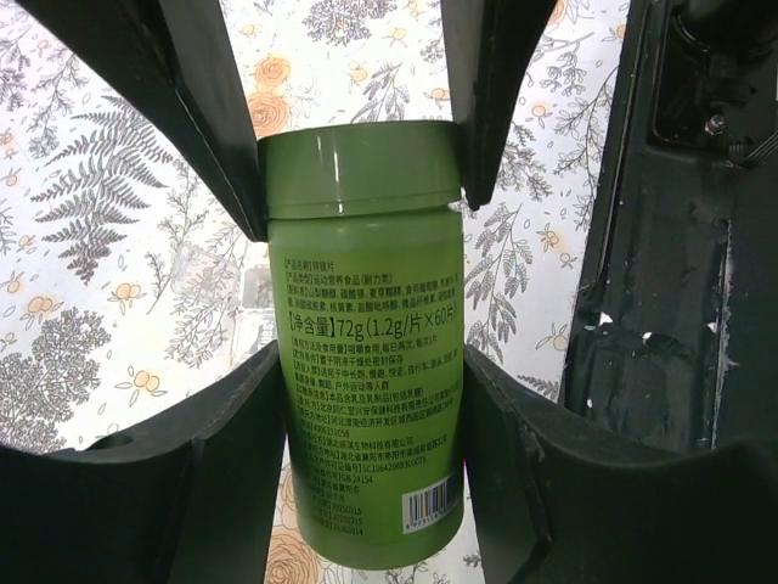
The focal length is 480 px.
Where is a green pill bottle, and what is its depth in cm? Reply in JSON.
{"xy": [366, 228], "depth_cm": 9.8}
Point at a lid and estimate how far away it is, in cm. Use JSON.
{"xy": [377, 167], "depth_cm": 9.6}
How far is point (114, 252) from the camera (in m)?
0.313
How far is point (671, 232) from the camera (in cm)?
28.1
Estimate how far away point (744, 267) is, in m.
0.265
